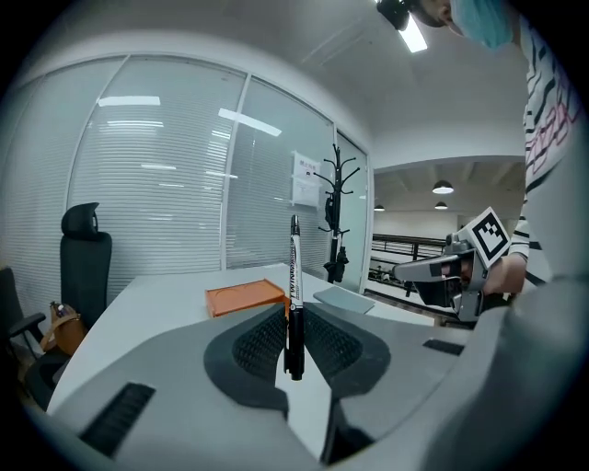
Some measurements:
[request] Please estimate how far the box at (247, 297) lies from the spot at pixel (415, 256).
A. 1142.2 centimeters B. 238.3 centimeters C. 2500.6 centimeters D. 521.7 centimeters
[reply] B
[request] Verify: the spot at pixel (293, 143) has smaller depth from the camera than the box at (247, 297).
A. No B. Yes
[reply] A
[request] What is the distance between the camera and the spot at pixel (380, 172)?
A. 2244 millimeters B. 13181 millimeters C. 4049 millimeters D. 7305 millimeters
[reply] A
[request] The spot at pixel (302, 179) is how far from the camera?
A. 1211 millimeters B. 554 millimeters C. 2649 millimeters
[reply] A
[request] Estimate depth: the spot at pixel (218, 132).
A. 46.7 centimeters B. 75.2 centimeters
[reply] B
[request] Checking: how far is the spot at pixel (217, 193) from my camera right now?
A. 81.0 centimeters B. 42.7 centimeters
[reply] A
